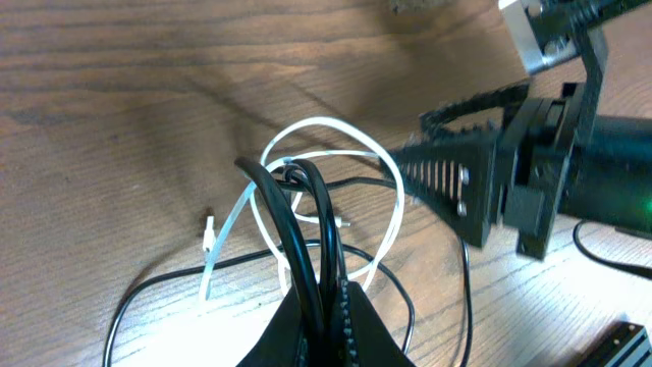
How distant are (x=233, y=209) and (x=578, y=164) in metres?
0.211

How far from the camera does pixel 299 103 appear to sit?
0.274 m

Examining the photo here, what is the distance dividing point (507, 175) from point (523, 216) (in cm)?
2.3

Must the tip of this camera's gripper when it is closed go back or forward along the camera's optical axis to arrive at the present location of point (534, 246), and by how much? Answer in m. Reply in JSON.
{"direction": "forward", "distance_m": 0.068}

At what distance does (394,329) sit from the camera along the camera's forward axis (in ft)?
0.945

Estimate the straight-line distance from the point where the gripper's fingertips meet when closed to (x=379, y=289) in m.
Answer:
0.204

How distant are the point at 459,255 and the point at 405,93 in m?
0.166

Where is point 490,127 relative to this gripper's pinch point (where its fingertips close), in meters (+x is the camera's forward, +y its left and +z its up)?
(0.068, -0.081, 0.061)

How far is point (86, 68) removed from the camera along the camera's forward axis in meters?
0.218

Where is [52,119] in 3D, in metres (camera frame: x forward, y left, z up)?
(0.208, 0.175, 0.041)

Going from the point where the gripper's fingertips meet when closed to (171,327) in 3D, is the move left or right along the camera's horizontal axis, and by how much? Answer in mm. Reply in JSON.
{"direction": "left", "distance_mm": 105}

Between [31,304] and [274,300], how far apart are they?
0.486ft

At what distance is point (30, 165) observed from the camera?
0.201 m

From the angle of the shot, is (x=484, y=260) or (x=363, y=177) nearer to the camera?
(x=363, y=177)

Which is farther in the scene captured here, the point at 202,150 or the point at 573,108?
the point at 202,150

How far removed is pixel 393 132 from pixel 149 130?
0.662 feet

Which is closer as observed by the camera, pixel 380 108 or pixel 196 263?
pixel 196 263

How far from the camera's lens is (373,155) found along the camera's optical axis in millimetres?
296

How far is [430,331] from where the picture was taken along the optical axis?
0.301 m

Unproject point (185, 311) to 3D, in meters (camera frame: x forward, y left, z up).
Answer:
(0.227, 0.098, -0.088)

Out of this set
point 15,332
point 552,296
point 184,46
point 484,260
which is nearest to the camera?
point 15,332

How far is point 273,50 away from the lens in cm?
27.0

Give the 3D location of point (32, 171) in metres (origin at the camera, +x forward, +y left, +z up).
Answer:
(0.201, 0.183, 0.007)

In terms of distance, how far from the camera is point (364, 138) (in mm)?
293

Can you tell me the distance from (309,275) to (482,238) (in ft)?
0.413

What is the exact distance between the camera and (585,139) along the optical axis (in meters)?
0.156

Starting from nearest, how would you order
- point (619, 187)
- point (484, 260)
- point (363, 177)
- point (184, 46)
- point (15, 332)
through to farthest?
point (619, 187)
point (15, 332)
point (184, 46)
point (363, 177)
point (484, 260)
